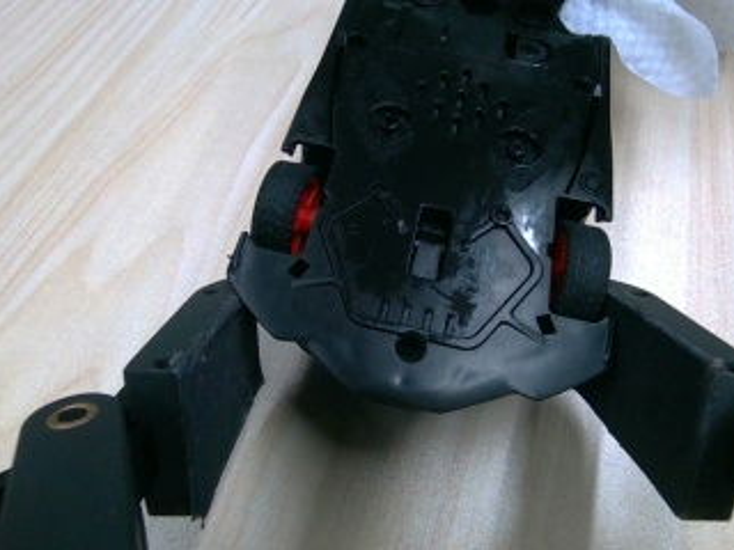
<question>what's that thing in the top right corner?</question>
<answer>it's a piece of white, textured material that looks like tissue or cloth.</answer>
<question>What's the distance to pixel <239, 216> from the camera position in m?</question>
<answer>0.136 m</answer>
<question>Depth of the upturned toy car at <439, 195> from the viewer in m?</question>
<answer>0.082 m</answer>
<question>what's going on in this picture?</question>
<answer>a black toy car with red-hubbed wheels is showing its underside between two dark gripper fingers, above a light wood-grain surface.</answer>
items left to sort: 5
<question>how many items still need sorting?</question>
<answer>there are 5 items left to sort.</answer>
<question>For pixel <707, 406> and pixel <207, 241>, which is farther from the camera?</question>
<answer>Pixel <207, 241></answer>
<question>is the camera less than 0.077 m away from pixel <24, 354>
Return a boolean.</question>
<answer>False</answer>
